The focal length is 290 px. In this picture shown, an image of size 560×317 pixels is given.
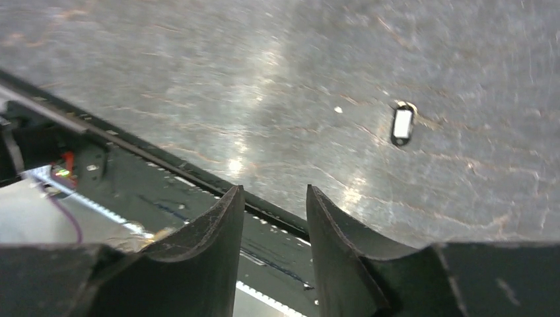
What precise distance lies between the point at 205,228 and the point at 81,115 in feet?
1.488

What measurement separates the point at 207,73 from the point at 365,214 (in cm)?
27.1

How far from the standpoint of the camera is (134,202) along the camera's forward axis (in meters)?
0.445

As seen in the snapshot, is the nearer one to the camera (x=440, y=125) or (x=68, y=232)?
(x=440, y=125)

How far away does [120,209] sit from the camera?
0.455 metres

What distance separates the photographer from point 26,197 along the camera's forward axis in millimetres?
509

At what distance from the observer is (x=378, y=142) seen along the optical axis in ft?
1.094

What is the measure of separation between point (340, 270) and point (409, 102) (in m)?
0.290

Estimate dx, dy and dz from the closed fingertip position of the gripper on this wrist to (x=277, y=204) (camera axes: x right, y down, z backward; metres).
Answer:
(0.000, 0.044, -0.238)

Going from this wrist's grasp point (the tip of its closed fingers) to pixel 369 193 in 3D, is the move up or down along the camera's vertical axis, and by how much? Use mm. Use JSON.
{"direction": "down", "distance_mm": 25}

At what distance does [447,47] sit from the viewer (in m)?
0.292

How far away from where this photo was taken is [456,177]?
0.321 m

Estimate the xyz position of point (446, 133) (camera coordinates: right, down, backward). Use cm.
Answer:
(18.6, -2.9, -31.3)

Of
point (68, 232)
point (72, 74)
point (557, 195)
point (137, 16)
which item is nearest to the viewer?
point (557, 195)

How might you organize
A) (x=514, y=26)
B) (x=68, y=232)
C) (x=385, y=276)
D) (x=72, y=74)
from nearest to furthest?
(x=385, y=276) < (x=514, y=26) < (x=72, y=74) < (x=68, y=232)

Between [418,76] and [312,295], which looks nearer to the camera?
[418,76]

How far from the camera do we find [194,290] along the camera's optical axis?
6.1 cm

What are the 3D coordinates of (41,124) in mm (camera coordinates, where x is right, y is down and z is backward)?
(-374, -55, -445)

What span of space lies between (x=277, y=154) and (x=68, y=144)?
33.9 centimetres

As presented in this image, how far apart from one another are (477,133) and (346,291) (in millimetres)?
315

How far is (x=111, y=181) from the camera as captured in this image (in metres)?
0.447

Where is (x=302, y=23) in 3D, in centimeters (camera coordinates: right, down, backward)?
(2.7, -15.4, -32.2)

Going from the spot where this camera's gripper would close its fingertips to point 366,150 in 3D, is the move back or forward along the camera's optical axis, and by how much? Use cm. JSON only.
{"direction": "forward", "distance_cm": 19.0}

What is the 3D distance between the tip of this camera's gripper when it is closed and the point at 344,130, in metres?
0.213

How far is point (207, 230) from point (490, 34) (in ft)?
1.099

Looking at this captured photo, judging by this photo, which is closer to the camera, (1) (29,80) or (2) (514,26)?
(2) (514,26)

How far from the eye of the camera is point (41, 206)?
505 mm
